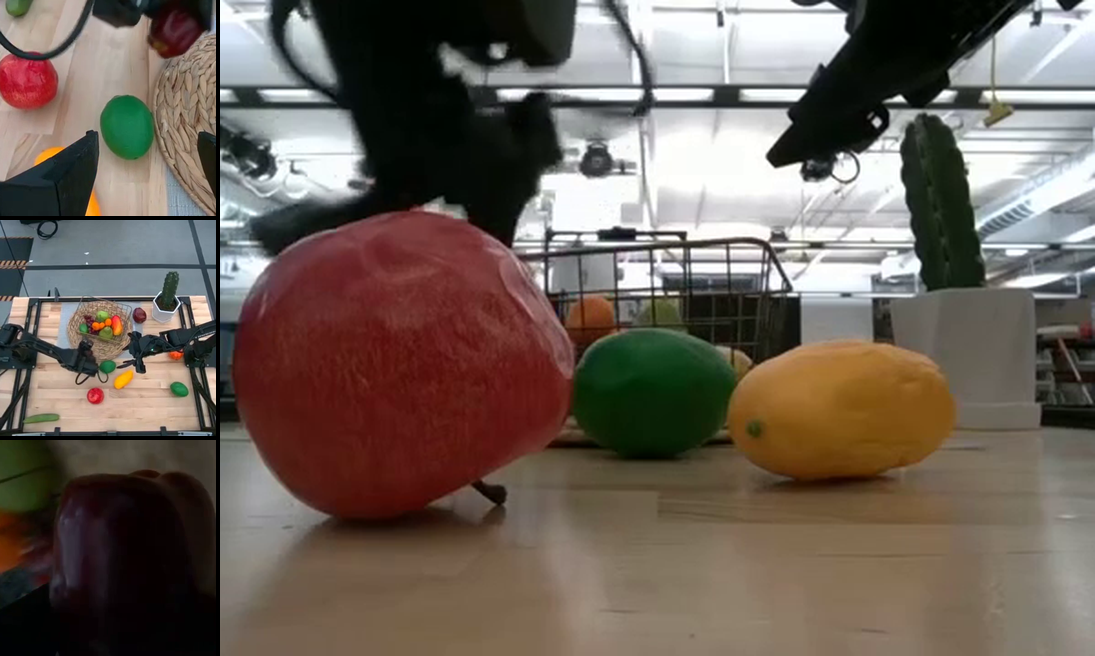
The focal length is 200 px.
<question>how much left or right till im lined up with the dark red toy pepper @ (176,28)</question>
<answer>Right: 4cm</answer>
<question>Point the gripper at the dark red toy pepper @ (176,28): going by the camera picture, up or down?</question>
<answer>Up</answer>
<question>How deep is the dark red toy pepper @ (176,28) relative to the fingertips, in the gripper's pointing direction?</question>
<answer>Approx. 15cm</answer>
